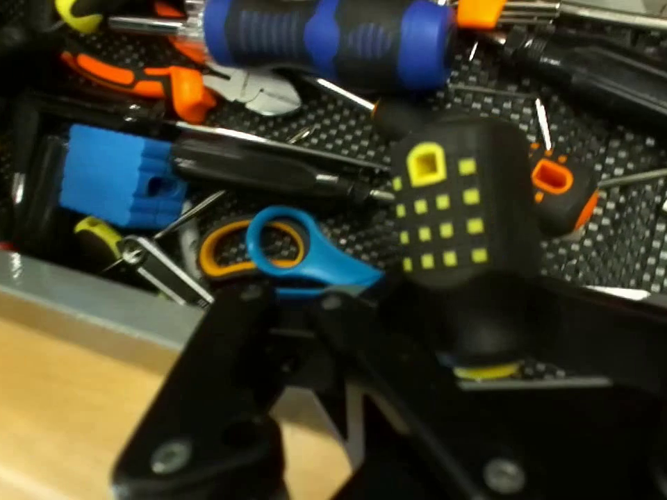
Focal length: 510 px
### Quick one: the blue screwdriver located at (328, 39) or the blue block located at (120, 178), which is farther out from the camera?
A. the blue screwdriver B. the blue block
B

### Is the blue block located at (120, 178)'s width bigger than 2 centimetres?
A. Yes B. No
A

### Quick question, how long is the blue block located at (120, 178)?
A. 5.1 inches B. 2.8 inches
B

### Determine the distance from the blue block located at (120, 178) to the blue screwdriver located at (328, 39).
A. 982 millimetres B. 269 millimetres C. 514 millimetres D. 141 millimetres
D

